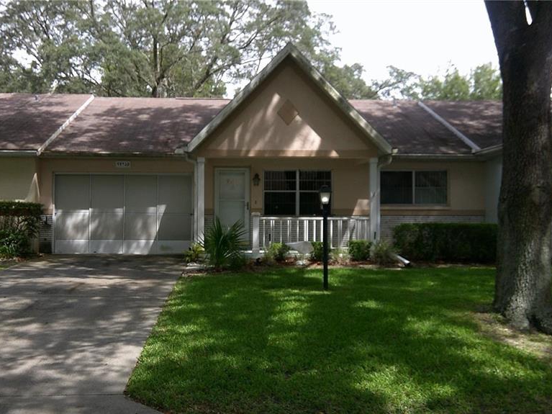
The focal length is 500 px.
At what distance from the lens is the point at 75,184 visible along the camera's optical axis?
45.2ft

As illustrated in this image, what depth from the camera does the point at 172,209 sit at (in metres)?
14.0

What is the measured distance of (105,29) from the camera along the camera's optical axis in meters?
27.2

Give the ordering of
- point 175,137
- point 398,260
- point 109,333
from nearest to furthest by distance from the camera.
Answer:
point 109,333 → point 398,260 → point 175,137

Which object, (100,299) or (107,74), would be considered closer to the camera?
(100,299)

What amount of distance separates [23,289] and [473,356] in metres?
7.31

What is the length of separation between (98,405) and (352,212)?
10.6 metres

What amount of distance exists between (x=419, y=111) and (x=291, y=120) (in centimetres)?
740

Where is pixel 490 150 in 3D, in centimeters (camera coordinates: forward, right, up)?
(1318, 555, 146)

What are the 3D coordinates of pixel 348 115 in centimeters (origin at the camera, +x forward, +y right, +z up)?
(1186, 171, 216)

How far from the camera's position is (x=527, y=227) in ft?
21.0

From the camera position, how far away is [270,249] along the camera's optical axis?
463 inches

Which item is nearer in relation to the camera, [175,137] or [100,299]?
[100,299]

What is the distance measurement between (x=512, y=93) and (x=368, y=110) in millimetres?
10832

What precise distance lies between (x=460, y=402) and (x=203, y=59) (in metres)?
27.6

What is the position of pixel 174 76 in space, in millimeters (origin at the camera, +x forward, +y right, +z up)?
(29691, -6127, 7859)

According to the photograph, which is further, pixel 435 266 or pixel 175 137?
pixel 175 137

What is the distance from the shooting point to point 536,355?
5.41 meters

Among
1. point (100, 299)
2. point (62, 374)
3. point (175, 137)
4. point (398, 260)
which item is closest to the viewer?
point (62, 374)

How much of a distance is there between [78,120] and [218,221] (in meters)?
7.67

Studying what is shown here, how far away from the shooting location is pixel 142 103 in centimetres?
1765

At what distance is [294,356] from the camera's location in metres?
5.18

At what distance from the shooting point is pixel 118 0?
92.3 feet
